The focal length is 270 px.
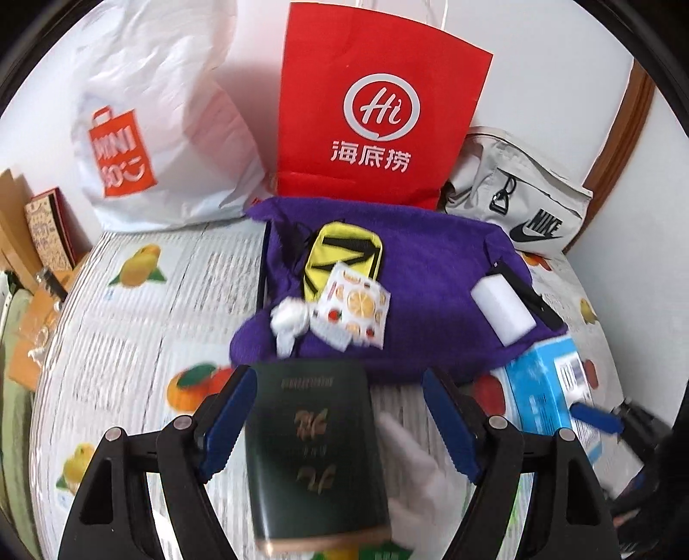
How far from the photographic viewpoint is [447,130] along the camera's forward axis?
0.827 feet

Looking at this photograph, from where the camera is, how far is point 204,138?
19.4cm

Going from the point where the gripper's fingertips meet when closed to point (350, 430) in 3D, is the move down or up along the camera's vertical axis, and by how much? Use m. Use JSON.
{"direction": "down", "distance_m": 0.041}

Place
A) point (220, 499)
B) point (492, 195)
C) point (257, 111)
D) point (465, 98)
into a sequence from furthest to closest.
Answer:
point (492, 195), point (257, 111), point (465, 98), point (220, 499)

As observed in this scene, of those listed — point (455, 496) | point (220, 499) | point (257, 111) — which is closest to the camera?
point (220, 499)

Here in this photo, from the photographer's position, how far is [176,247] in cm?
26.9

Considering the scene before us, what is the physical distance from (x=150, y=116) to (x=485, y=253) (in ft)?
1.438

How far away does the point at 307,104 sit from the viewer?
23.1 centimetres

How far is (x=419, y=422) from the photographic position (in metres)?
0.207

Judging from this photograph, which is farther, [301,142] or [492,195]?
[492,195]

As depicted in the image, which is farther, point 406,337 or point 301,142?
point 301,142

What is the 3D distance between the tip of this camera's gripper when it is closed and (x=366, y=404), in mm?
39

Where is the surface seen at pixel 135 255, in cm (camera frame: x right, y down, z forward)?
(-25.2, -5.4, 25.1)

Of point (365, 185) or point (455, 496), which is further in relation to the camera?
point (365, 185)

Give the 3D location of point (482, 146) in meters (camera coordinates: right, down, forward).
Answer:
(0.202, -0.219, 0.292)

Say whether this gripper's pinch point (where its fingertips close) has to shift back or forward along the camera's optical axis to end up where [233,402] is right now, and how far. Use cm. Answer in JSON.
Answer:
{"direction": "back", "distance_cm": 4.3}

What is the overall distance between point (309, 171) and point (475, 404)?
1.025 feet

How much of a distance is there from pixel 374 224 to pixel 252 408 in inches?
10.33

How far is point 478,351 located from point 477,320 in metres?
0.040

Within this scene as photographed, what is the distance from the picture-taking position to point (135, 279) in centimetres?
23.4

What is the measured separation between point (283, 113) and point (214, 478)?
0.359m

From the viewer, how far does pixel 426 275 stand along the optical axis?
306 millimetres

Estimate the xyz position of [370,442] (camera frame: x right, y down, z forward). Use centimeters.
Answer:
(1.7, 8.3, 13.8)

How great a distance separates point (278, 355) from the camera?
20.7 centimetres

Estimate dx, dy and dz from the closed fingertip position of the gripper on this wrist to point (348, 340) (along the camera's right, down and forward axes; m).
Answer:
(0.007, -0.001, 0.082)

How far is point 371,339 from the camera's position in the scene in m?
0.215

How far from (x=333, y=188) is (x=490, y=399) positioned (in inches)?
12.31
